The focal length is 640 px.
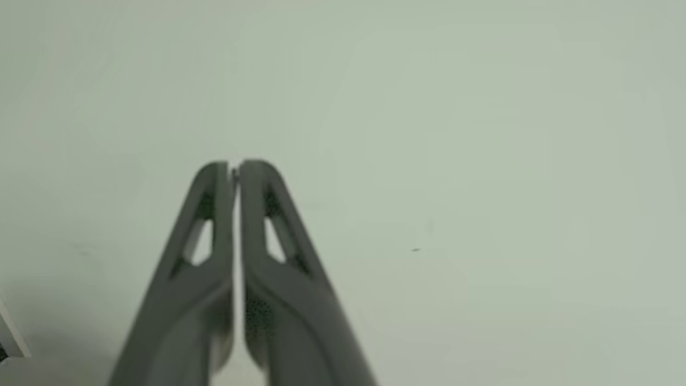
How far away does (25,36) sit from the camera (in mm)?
561

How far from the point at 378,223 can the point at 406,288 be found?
113 mm

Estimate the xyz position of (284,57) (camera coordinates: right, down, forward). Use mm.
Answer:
(-56, -132, 607)

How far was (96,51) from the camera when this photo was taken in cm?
57.8

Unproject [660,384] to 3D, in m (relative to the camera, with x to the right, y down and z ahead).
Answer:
(0.424, 0.256, 0.973)

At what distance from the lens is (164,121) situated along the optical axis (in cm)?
63.5

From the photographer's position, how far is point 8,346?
811 mm

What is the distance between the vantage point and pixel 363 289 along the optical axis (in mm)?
811

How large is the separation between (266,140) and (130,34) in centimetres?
18.0

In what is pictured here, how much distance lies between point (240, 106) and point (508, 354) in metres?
0.512

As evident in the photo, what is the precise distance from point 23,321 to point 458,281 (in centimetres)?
56.4

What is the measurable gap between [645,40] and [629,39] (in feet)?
0.048

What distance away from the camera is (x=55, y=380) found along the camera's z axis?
2.178 feet

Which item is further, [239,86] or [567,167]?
[567,167]

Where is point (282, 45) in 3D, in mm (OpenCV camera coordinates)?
(-58, -142, 598)

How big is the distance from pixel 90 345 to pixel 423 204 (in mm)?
483

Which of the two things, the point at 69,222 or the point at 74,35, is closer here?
the point at 74,35

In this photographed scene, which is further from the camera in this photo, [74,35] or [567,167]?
[567,167]

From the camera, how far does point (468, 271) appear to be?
2.654 feet

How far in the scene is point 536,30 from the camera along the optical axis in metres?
0.621

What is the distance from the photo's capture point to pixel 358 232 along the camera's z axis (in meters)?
0.754
